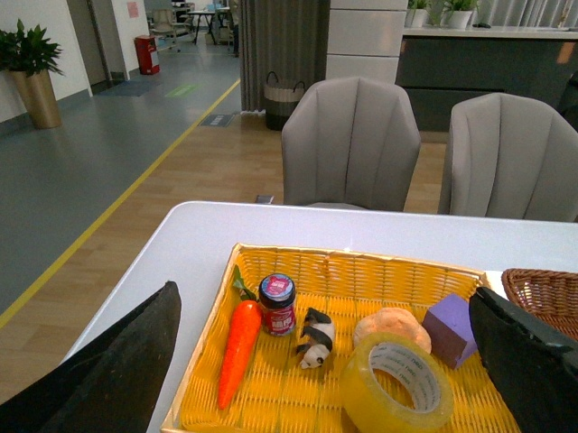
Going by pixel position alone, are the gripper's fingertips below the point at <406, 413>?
No.
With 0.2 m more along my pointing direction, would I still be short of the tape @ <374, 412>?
No.
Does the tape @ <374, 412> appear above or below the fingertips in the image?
Below.
